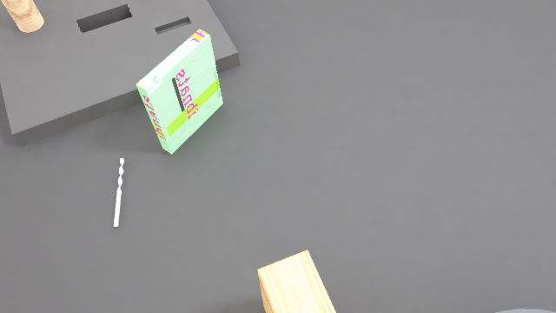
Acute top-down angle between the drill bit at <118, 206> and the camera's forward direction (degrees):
3°
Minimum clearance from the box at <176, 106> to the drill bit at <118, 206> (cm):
3 centimetres
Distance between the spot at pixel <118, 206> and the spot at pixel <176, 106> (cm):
8 centimetres
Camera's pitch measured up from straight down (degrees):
32°
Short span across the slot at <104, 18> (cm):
2 centimetres
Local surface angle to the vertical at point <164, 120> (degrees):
0°
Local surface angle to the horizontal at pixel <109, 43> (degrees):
0°
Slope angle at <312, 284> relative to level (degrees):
0°
